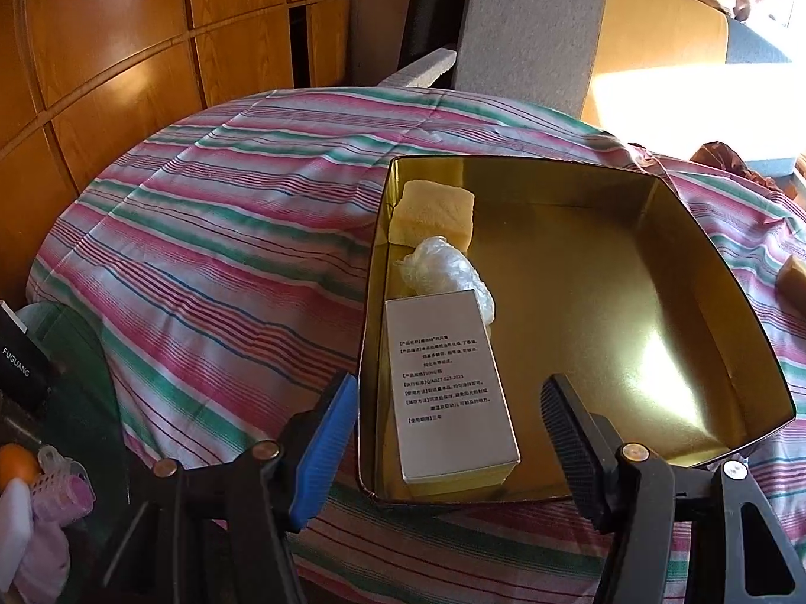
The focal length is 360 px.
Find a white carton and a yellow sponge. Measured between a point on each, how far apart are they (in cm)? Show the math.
White carton: pixel (450, 383), depth ≈ 16.0 cm
Yellow sponge: pixel (436, 218), depth ≈ 27.8 cm
Difference across the image ≈ 9.6 cm
Depth difference = 27.8 - 16.0 = 11.8 cm
Straight-line distance = √(difference across the image² + depth difference²) = √(9.6² + 11.8²) = 15.2 cm
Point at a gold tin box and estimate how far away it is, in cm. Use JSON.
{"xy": [722, 307], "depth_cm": 24.0}
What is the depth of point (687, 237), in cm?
28.4
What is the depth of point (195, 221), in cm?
31.1
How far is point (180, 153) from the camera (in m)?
0.422
